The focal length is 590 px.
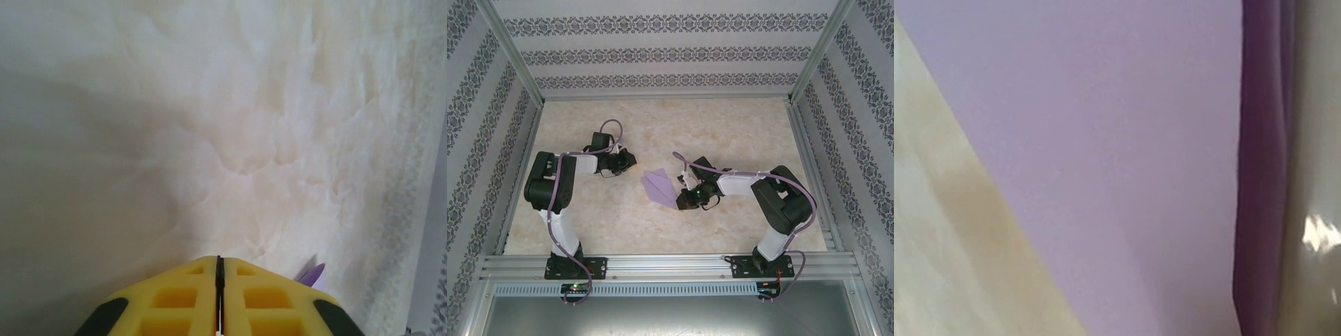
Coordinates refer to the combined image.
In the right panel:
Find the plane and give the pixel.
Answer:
(1102, 113)

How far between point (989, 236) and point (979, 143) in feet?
0.062

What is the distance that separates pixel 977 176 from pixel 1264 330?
0.214ft

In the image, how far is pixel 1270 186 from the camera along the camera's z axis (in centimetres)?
7.1

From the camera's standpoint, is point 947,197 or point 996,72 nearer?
point 996,72

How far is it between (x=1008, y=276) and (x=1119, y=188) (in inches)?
1.59

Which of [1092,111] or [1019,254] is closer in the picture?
[1092,111]

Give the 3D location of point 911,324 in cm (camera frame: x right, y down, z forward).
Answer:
(-5.2, 4.0, 15.2)

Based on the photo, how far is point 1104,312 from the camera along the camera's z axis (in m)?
0.097

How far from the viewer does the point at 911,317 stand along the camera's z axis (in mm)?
151

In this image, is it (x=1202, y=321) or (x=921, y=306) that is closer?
(x=1202, y=321)

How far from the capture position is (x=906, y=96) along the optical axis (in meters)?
0.129

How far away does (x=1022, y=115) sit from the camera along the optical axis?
0.333 feet

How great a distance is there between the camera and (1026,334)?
0.382 ft

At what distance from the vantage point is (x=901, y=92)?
0.131 m

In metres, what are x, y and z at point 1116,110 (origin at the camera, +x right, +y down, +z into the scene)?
(0.000, -0.008, 0.085)

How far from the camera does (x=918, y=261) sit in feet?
0.465
